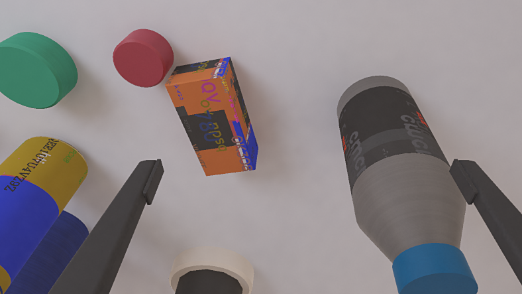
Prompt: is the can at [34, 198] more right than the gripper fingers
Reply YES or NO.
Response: NO

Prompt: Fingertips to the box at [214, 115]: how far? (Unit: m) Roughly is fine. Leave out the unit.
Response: 0.11

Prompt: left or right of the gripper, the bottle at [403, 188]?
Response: right

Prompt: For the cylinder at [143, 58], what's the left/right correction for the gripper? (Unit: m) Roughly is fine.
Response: left 0.09

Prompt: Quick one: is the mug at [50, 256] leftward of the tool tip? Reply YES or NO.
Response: YES

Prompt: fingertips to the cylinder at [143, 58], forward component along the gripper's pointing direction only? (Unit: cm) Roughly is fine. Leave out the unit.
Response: 10

